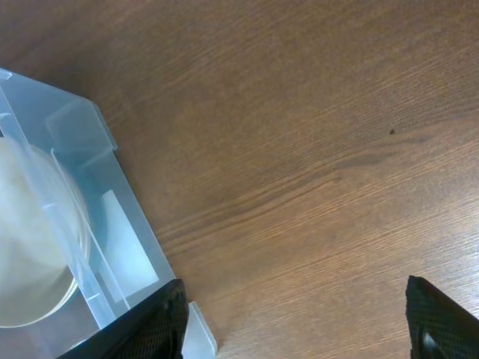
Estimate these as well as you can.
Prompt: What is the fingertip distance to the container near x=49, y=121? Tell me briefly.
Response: My estimate: 320 mm.

